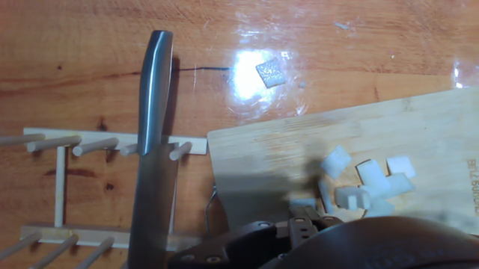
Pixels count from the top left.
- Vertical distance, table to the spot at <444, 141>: 0.018 m
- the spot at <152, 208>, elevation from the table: 0.070 m
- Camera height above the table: 0.415 m
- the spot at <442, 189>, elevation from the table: 0.019 m
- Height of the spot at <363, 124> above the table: 0.017 m
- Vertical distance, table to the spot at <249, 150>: 0.016 m
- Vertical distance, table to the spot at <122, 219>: 0.000 m
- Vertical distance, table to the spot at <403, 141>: 0.018 m
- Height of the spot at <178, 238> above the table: 0.015 m
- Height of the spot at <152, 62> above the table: 0.100 m
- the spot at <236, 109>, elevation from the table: 0.000 m
